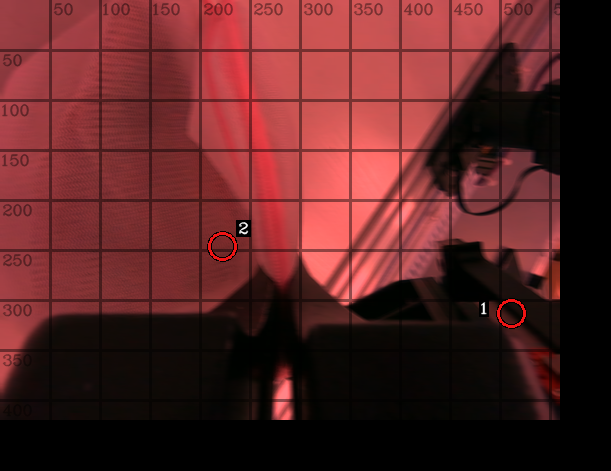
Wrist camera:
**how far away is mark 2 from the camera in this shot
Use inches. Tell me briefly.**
It's about 6.7 in away.

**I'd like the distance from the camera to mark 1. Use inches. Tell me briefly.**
Mark 1 sits about 4.1 in away.

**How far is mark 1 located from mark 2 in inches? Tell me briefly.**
Roughly 4.7 in in a straight line.

